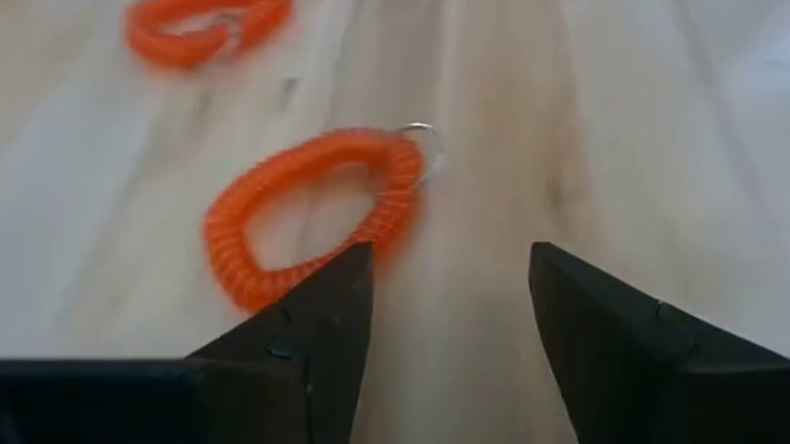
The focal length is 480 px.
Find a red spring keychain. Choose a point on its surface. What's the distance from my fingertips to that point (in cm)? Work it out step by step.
Where the fingertips would meet: at (455, 266), depth ≈ 11.0 cm
Red spring keychain: at (383, 149), depth ≈ 13.4 cm
Ahead = object depth - fingertip depth = 13.4 - 11.0 = 2.4 cm
Right of the fingertips ≈ -1.8 cm
Down from the fingertips ≈ -2.8 cm
Distance = sqrt(ahead^2 + right^2 + down^2) = sqrt(2.4^2 + (-1.8)^2 + (-2.8)^2) = 4.1 cm
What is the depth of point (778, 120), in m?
0.15
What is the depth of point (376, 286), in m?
0.12
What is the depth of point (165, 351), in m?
0.11
